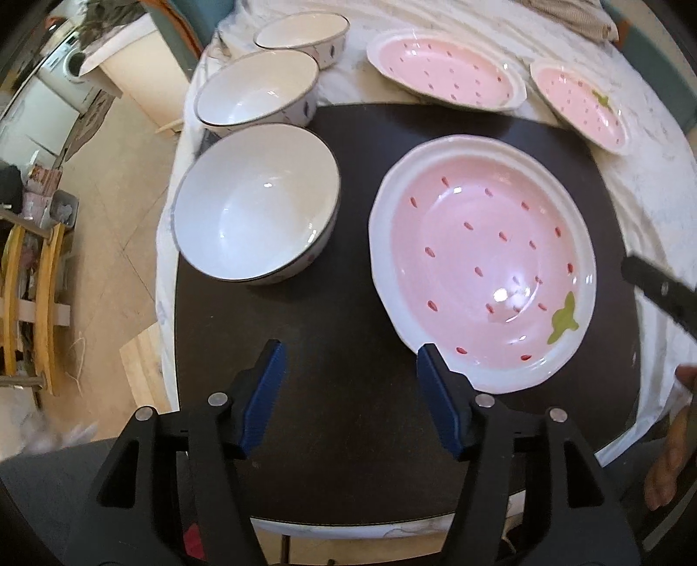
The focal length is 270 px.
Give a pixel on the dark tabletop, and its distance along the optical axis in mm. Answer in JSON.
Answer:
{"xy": [348, 314], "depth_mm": 192}

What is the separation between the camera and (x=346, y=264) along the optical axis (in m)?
0.200

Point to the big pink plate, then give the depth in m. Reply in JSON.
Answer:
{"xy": [484, 261], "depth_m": 0.184}

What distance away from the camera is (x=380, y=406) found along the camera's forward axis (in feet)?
0.583

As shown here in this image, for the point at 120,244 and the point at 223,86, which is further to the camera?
the point at 120,244

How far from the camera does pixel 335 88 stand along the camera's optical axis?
240mm

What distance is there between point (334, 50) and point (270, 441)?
38.9 centimetres

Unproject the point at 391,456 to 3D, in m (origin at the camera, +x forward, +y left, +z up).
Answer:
(0.169, -0.031, -0.133)

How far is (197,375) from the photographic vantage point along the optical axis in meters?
0.186

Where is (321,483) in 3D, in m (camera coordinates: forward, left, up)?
(0.166, 0.023, -0.160)

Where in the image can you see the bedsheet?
(654, 144)

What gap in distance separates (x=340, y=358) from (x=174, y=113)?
3.045 feet

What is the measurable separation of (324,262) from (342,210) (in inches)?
1.76

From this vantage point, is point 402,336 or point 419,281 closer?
point 402,336

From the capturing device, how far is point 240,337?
191 mm

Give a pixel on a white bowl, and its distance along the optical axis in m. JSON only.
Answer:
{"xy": [257, 204], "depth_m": 0.189}

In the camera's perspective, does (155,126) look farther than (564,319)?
Yes

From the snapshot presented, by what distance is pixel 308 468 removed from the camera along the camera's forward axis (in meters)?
0.169

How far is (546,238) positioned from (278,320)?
0.232 meters

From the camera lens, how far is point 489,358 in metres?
0.159

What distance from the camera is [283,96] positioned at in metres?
0.213
